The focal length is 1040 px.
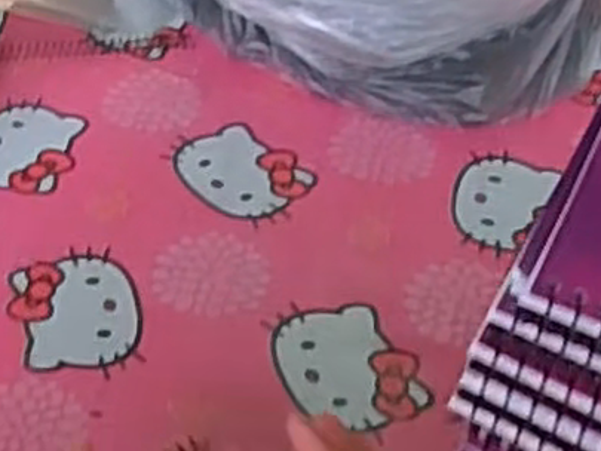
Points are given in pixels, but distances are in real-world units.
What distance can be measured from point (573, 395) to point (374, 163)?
1.401 feet

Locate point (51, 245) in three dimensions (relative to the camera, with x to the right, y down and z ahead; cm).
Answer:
(-15.4, 1.2, 62.5)

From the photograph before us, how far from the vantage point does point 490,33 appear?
2.300 feet

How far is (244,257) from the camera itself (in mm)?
628

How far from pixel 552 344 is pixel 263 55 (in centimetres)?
49.5

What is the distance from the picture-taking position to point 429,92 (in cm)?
69.2

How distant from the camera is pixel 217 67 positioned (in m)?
0.735

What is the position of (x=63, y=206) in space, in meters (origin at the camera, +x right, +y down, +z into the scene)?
(-0.152, -0.012, 0.648)

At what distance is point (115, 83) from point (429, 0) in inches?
9.02

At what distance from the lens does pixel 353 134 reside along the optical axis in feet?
2.307

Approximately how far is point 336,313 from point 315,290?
0.77 inches

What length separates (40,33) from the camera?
762 millimetres

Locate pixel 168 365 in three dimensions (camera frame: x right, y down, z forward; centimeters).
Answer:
(-7.4, 7.7, 57.4)

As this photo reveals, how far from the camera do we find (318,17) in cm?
67.4

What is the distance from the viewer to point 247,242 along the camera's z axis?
0.637 meters

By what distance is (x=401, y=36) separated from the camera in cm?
66.6
